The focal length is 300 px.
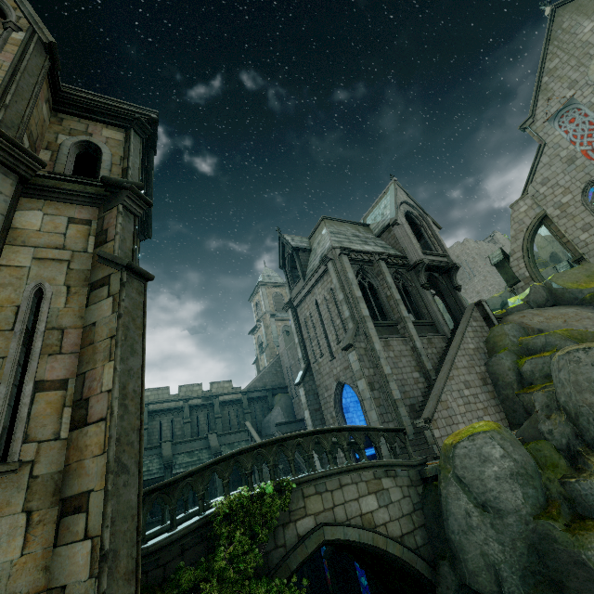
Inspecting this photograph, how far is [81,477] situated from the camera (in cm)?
421

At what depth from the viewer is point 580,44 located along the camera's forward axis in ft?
68.6

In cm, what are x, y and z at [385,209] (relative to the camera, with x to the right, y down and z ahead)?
(778, -770, 2606)

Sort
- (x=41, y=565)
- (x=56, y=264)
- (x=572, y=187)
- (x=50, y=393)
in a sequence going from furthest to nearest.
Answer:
(x=572, y=187) > (x=56, y=264) > (x=50, y=393) > (x=41, y=565)

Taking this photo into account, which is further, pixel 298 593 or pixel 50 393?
pixel 298 593

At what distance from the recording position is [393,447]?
1073 centimetres

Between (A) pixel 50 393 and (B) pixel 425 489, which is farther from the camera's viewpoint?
(B) pixel 425 489

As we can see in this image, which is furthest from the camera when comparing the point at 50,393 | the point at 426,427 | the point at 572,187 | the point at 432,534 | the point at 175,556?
the point at 572,187

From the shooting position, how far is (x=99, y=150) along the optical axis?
9727mm

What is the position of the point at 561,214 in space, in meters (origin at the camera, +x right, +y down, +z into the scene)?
(19.21, -5.98, 21.61)

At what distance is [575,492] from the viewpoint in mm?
7895

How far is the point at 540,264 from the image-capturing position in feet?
148

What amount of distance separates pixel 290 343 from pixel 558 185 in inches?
1046

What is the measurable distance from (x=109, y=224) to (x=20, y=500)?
198 inches

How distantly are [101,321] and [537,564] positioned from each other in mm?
11785

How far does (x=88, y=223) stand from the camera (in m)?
6.64

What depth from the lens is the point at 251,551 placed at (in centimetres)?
713

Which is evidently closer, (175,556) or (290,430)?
(175,556)

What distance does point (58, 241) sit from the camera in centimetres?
613

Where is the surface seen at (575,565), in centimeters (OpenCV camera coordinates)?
(649, 626, 691)

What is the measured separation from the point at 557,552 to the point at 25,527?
10949mm

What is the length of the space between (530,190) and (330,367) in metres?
20.9

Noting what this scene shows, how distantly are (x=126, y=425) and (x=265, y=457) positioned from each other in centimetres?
541
